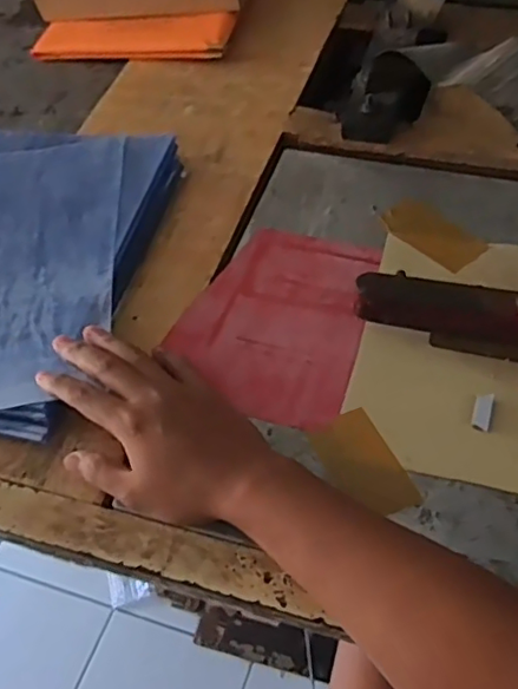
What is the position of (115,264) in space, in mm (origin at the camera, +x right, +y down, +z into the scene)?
(-117, -64, 568)

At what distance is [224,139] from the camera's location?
70.7cm

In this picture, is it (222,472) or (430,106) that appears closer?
(222,472)

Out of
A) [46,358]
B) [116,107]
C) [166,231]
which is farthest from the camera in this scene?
[116,107]

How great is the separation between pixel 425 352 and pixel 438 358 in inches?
0.43

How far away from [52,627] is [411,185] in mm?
1130

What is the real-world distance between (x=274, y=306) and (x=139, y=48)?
1.383 ft

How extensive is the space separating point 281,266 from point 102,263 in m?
0.150

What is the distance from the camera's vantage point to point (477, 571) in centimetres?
35.5

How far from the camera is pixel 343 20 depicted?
32.34 inches

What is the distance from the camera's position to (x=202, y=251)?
0.608 metres

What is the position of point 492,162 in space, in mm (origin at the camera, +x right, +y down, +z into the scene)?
(222, -170, 629)

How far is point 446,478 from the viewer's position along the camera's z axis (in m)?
0.448

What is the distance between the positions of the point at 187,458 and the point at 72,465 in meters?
0.100

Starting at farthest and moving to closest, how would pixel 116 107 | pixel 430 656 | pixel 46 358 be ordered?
pixel 116 107 → pixel 46 358 → pixel 430 656

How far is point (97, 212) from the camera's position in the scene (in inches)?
24.03

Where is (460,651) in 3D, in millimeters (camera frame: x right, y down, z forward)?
(104, 158, 324)

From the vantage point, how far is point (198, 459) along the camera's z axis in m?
0.425

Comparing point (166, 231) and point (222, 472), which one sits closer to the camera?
point (222, 472)

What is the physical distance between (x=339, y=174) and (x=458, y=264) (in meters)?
0.157

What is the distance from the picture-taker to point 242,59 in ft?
2.595

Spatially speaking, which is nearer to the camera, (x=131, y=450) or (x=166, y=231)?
(x=131, y=450)

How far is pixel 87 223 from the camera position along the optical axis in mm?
604
